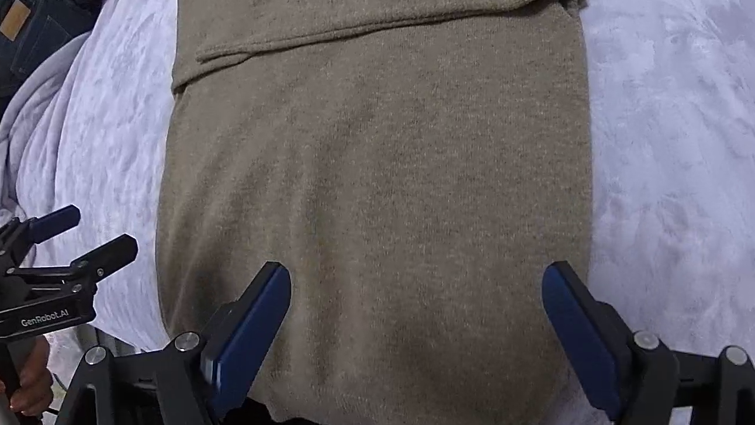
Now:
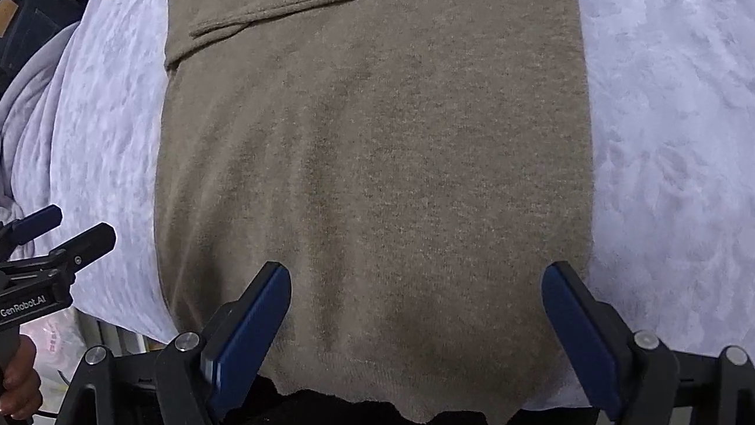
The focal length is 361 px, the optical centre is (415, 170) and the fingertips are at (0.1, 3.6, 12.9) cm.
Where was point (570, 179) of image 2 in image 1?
[568, 232]
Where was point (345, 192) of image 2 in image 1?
[343, 233]
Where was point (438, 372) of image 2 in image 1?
[429, 412]
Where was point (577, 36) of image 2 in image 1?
[583, 84]
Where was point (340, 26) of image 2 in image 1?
[345, 63]
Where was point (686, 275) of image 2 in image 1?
[682, 327]
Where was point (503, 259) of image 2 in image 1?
[498, 307]
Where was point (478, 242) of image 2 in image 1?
[473, 290]
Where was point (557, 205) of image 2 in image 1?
[554, 257]
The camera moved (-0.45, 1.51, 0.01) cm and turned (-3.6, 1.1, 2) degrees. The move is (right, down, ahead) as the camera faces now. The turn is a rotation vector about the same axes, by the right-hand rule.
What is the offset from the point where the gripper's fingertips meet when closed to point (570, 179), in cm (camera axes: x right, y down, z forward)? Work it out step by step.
In image 1: (568, 232)
Lens distortion: too large to triangulate
Estimated depth: about 20.2 cm
Right of the camera: about 9.3 cm
Down from the camera: about 0.6 cm
From the fingertips = (right, down, depth) - fingertips = (9.3, 0.6, 20.2) - (0.1, 3.6, 12.9) = (9.2, -3.0, 7.3) cm
Between the fingers? no
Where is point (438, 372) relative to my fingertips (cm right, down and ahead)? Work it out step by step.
In image 1: (429, 412)
Lens distortion: too large to triangulate
Estimated depth: about 22.2 cm
Right of the camera: about 1.6 cm
Down from the camera: about 14.1 cm
From the fingertips = (right, down, depth) - fingertips = (1.6, 14.1, 22.2) - (0.1, 3.6, 12.9) = (1.5, 10.5, 9.3) cm
Between the fingers? no
